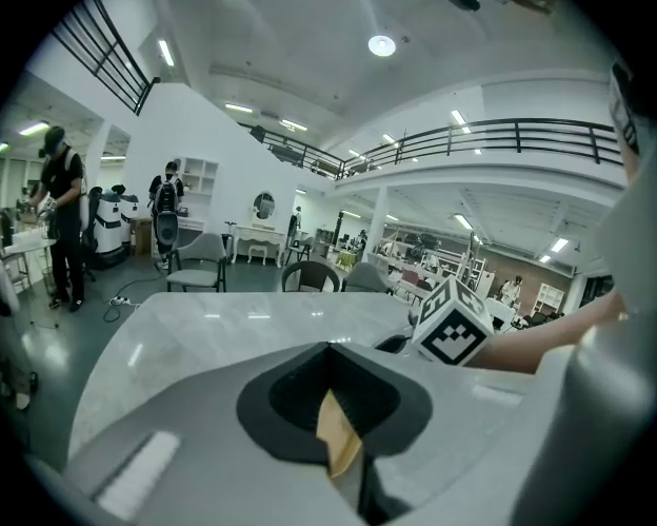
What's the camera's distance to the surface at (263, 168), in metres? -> 2.891 metres.
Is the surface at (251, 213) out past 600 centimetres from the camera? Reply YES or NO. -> NO.
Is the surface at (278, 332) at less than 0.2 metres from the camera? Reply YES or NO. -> NO.
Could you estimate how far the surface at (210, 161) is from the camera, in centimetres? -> 223.5 centimetres.
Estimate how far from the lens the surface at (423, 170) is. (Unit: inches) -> 96.1 inches.
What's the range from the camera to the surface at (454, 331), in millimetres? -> 126 millimetres.
